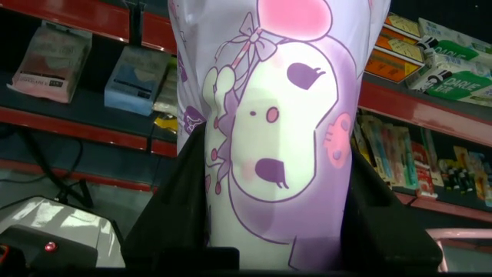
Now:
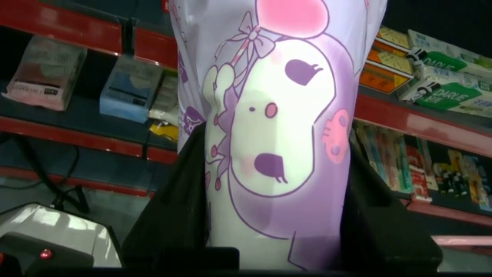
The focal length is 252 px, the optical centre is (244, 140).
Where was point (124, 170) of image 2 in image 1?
[127, 165]
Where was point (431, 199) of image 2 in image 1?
[437, 195]
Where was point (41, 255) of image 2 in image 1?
[46, 247]
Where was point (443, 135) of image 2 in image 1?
[452, 126]
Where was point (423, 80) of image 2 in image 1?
[435, 68]
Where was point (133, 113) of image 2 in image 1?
[138, 106]
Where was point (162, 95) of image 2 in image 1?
[167, 88]
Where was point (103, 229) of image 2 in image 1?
[107, 223]
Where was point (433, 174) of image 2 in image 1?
[439, 170]
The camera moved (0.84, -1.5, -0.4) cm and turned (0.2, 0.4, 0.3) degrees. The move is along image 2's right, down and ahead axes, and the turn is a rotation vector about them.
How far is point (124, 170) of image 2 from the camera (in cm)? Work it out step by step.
Match in image 1: (127, 165)
Lens distortion: small
With the camera's turn undone = (127, 165) rotated by (-0.2, -0.4, -0.3) degrees = (125, 167)
Shift in y = 167 - 170 = -3 px, too small to triangulate
Depth by eye ≈ 101.5 cm
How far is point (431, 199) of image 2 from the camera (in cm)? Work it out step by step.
Match in image 1: (437, 195)
Lens distortion: small
With the camera's turn undone = (437, 195) rotated by (-0.2, -0.4, -0.3) degrees = (435, 195)
Shift in x = 435 - 431 = 4 px, too small to triangulate
Depth by eye ≈ 87.2 cm
